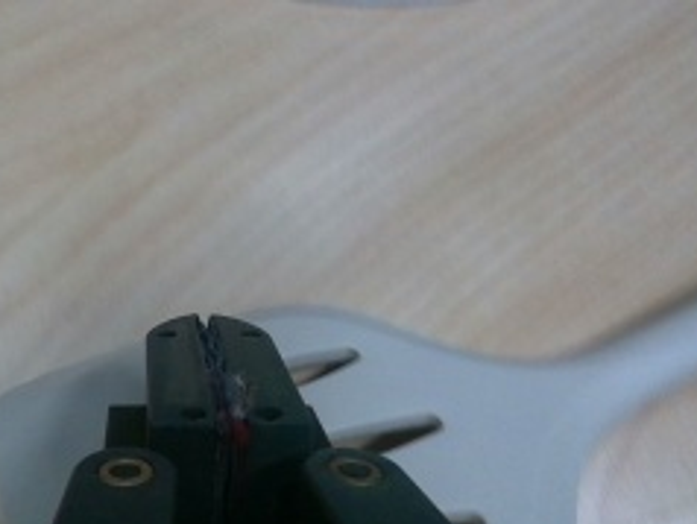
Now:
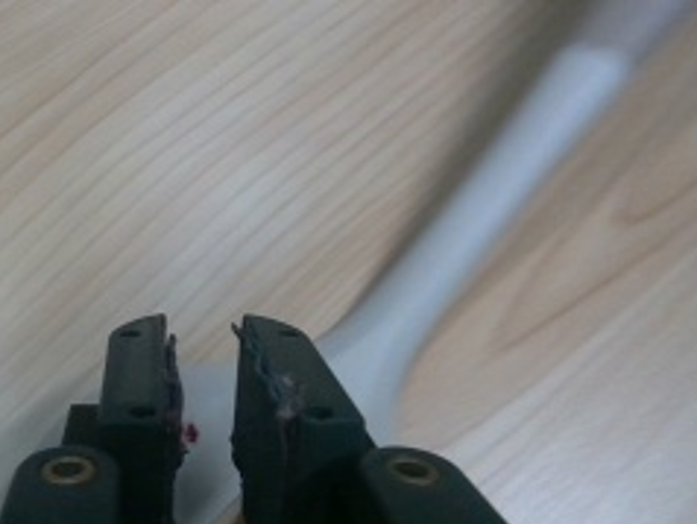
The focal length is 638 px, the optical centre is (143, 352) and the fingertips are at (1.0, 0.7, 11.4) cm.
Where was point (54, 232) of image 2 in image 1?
[268, 242]
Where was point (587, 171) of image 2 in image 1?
out of view
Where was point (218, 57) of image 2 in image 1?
[435, 80]
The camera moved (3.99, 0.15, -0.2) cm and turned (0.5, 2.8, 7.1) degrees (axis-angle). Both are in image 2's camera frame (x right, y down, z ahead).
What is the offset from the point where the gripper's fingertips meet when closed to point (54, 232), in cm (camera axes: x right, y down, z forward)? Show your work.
In image 1: (268, 242)
Lens distortion: small
With the camera's turn undone = (268, 242) rotated by (-0.5, -2.8, -7.1) degrees = (222, 236)
Parallax in x = 222 - 54 = 168 px
Pixels from centre = 222 - 143 = 79 px
Depth = (focal length × move right - pixels from centre × move ahead) / parallax = (638 × 3.99 - 79 × (-0.2)) / 168 = (2545.62 - (-15.8)) / 168 = 2561.42 / 168 = 15.2 cm
Right of the camera = (x - centre x) × depth / focal length = (54 - 143) × 15.2 / 638 = -2.1 cm
Down from the camera = (y - centre y) × depth / focal length = (232 - 352) × 15.2 / 638 = -2.9 cm
From the fingertips = (right, down, depth) - fingertips = (-2.1, -2.9, 15.2) - (1.0, 0.7, 11.4) = (-3.1, -3.6, 3.8) cm
Between the fingers? no
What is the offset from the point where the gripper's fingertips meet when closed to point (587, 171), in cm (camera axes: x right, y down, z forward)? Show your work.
In image 1: out of view, so can't triangulate
Estimated depth ≈ 15.8 cm
Right of the camera = (x - centre x) × depth / focal length = (587 - 143) × 15.8 / 638 = 11.0 cm
Down from the camera = (y - centre y) × depth / focal length = (171 - 352) × 15.8 / 638 = -4.5 cm
From the fingertips = (right, down, depth) - fingertips = (11.0, -4.5, 15.8) - (1.0, 0.7, 11.4) = (10.0, -5.2, 4.4) cm
Between the fingers? no
